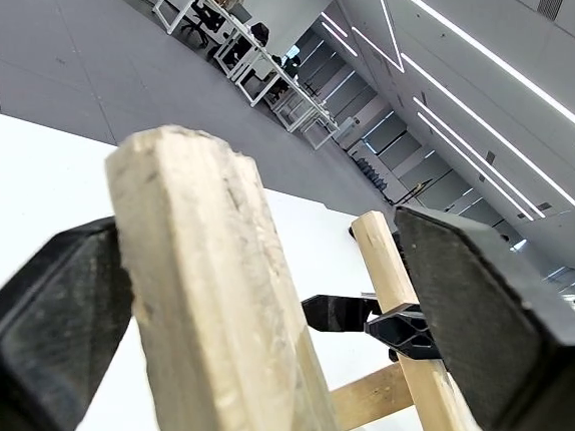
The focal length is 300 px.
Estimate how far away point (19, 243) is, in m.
0.220
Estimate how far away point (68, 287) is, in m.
0.060
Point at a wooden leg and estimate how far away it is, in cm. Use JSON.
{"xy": [233, 367], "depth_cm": 5.8}
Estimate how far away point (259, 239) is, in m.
0.079
